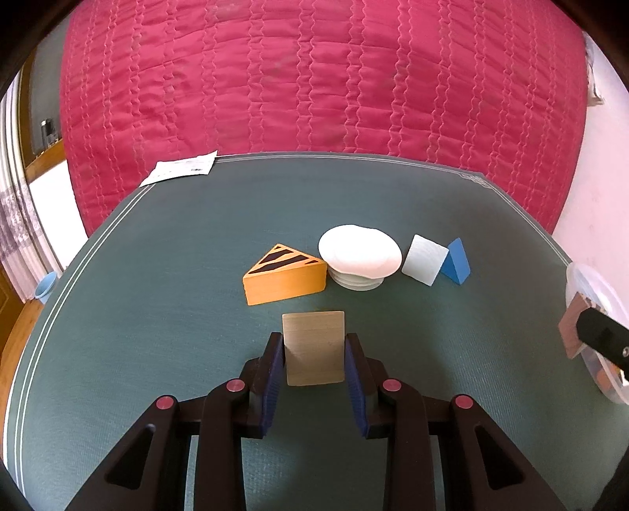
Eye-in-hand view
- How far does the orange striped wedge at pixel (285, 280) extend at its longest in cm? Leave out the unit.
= 5.6
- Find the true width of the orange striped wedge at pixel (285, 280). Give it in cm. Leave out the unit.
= 4.0
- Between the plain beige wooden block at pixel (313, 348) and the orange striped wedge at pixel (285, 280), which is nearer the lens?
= plain beige wooden block
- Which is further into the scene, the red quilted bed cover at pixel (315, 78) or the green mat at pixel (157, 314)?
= red quilted bed cover
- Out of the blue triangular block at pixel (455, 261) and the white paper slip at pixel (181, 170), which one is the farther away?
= white paper slip
